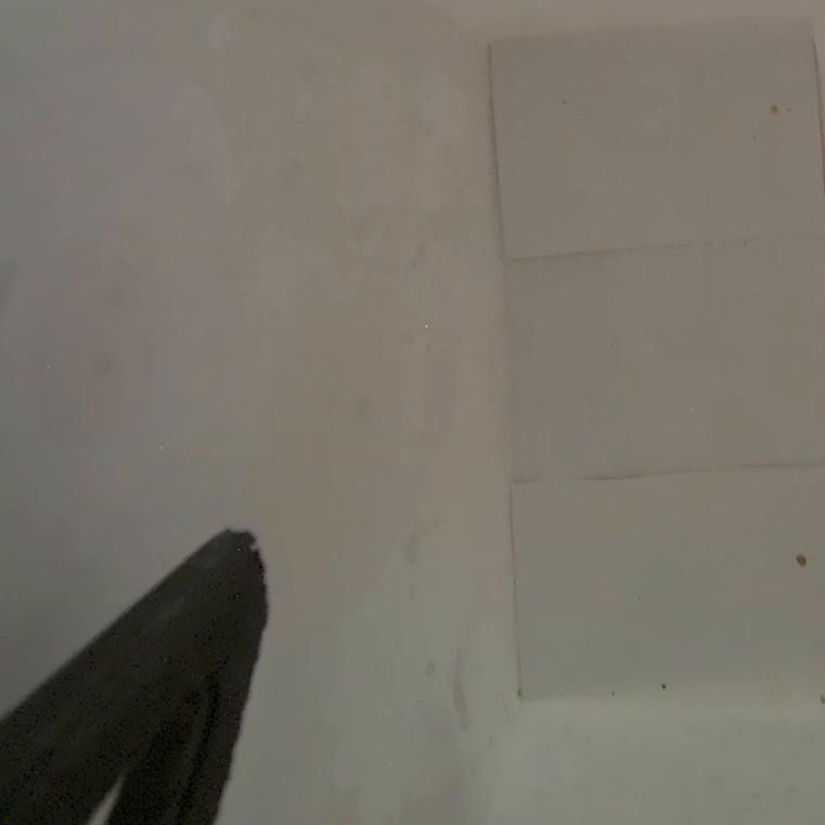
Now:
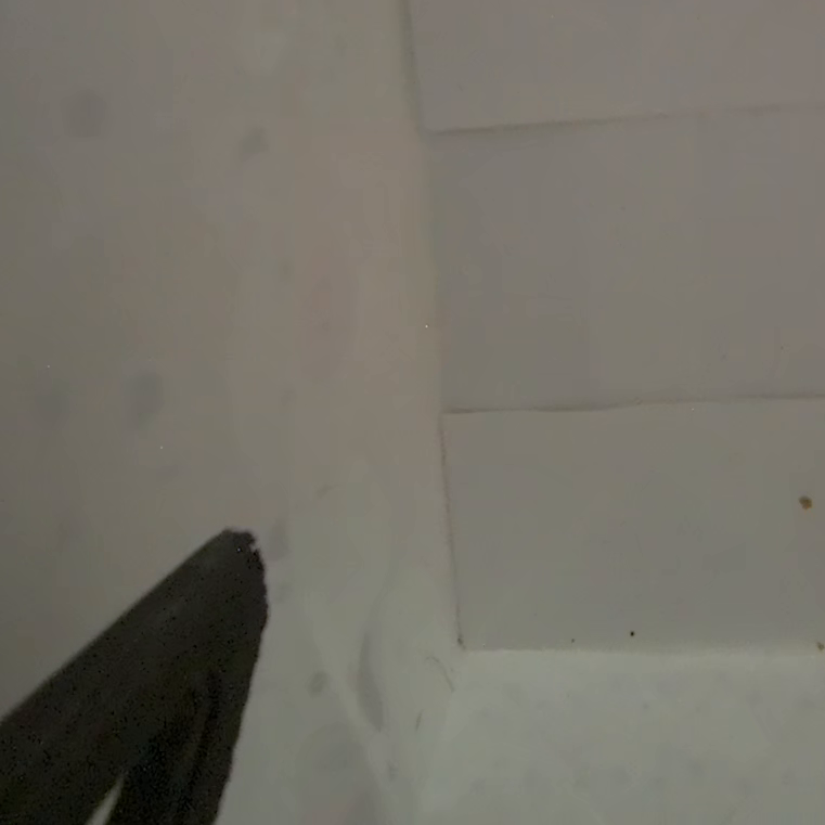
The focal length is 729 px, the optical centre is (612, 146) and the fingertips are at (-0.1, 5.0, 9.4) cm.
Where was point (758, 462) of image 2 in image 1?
[759, 525]
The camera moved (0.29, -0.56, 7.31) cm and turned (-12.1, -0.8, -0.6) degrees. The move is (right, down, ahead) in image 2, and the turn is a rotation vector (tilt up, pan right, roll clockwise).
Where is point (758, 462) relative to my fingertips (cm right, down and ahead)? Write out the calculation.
Match in image 1: (759, 525)
Lens distortion: small, but non-square pixels can throw off triangulation
Depth by eye ≈ 20.2 cm
Right of the camera ≈ 4.1 cm
Down from the camera ≈ 8.2 cm
Offset = (right, down, depth) − fingertips = (4.1, 8.2, 20.2) − (-0.1, 5.0, 9.4) = (4.2, 3.2, 10.8) cm
Between the fingers? no
